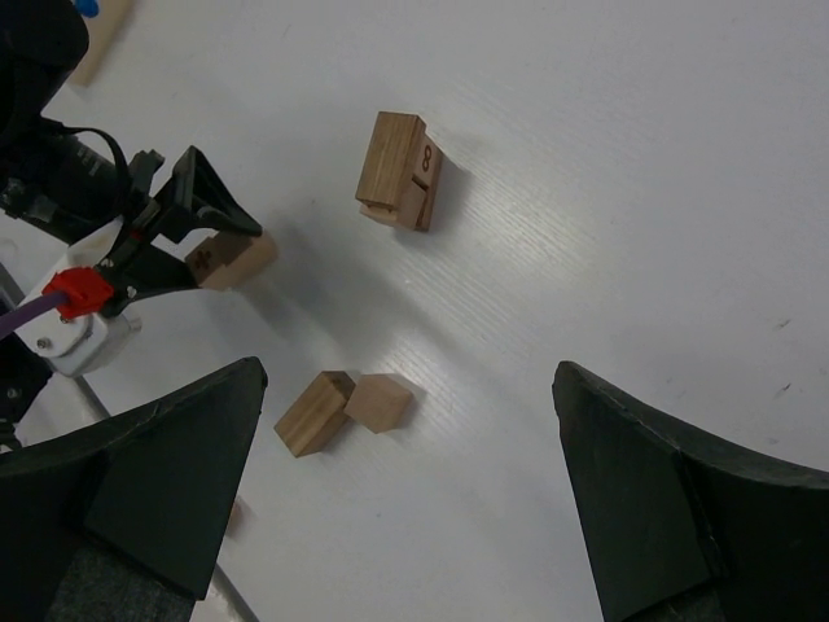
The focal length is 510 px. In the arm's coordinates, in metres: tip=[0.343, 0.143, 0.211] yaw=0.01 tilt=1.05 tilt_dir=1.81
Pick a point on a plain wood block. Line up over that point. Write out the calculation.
Plain wood block: at (315, 417)
Where the gripper would land: (535, 372)
Gap right in the image ≈ -0.148 m
Gap up in the image ≈ -0.032 m
Image right, in the arm's axes = (cos(yaw), sin(yaw)) = (cos(0.01), sin(0.01)) = (1.000, 0.010)
Image up, in the arm's axes = (-sin(yaw), cos(yaw)) = (-0.010, 1.000)
Move = gap right × image right + gap up × image up = -0.148 × (1.000, 0.010) + (-0.032) × (-0.010, 1.000) = (-0.148, -0.033) m
New position = tip + move = (0.343, 0.143) + (-0.148, -0.033) = (0.195, 0.110) m
Distance to move = √((-0.148)² + (-0.033)²) = 0.152 m
Lined up already (within 0.02 m)? 0.152 ≥ 0.02, so no
